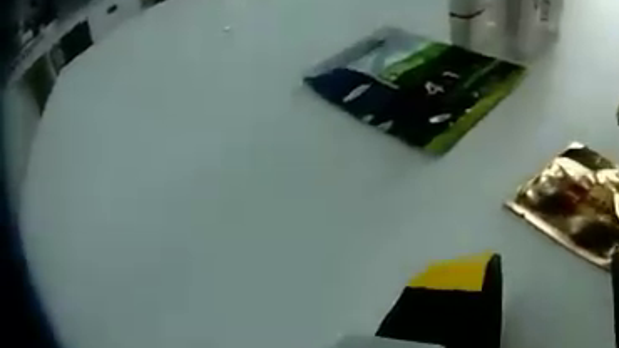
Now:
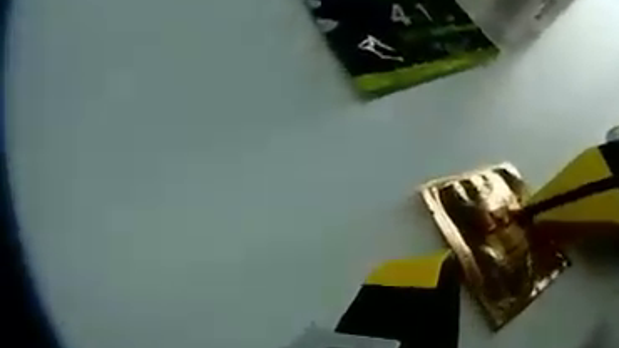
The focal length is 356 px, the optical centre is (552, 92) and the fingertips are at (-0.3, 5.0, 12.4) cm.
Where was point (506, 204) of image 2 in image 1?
[583, 175]
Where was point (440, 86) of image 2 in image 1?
[493, 116]
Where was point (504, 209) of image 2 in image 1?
[583, 179]
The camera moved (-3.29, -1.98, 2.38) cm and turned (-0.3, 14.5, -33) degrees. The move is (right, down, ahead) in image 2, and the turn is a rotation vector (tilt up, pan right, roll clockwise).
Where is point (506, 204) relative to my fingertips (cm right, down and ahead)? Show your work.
In image 1: (583, 175)
Lens distortion: small
Without the rotation = (583, 175) rotated by (0.3, -14.5, 33) degrees = (446, 153)
Shift in x = 446 - 506 = -60 px
Pixels from centre = 446 - 552 = -106 px
Depth = (focal length * move right - pixels from centre * move ahead) / shift = (356 * (-3.29) - (-106) * 2.38) / (-60) = (-1171.24 - (-252.28)) / (-60) = -918.96 / (-60) = 15.3 cm
Right of the camera ≈ -2.1 cm
Down from the camera ≈ 5.1 cm
Offset = (right, down, depth) - fingertips = (-2.1, 5.1, 15.3) - (-0.3, 5.0, 12.4) = (-1.8, 0.1, 2.9) cm
Would the fingertips close on that exact spot? no
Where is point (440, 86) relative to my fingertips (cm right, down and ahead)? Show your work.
In image 1: (493, 116)
Lens distortion: small
Without the rotation = (493, 116) rotated by (0.3, -14.5, 33) degrees = (396, 50)
Shift in x = 396 - 440 = -44 px
Pixels from centre = 396 - 552 = -156 px
Depth = (focal length * move right - pixels from centre * move ahead) / shift = (356 * (-3.29) - (-156) * 2.38) / (-44) = (-1171.24 - (-371.28)) / (-44) = -799.96 / (-44) = 18.2 cm
Right of the camera ≈ -5.9 cm
Down from the camera ≈ -0.3 cm
Offset = (right, down, depth) - fingertips = (-5.9, -0.3, 18.2) - (-0.3, 5.0, 12.4) = (-5.6, -5.3, 5.8) cm
Would the fingertips close on that exact spot? no
